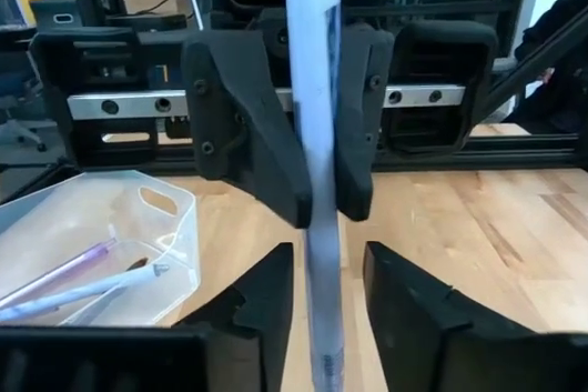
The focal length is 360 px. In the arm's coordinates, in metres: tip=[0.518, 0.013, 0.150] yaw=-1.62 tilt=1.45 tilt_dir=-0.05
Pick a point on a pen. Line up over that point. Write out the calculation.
Pen: pixel (315, 214)
Where the gripper would land: (331, 258)
Offset right in the picture ≈ -0.004 m
Offset up in the picture ≈ -0.001 m
Picture right, in the arm's axes = (cos(yaw), sin(yaw)) = (cos(-1.62), sin(-1.62)) = (-0.049, -0.999)
Picture up, in the arm's axes = (-sin(yaw), cos(yaw)) = (0.999, -0.049)
Move = offset right × picture right + offset up × picture up = -0.004 × (-0.049, -0.999) + (-0.001) × (0.999, -0.049) = (-0.001, 0.004) m
New position = tip + move = (0.518, 0.013) + (-0.001, 0.004) = (0.517, 0.017) m
Distance to move = √((-0.001)² + 0.004²) = 0.004 m
Lined up before the move (within 0.02 m)? 0.004 < 0.02, so yes
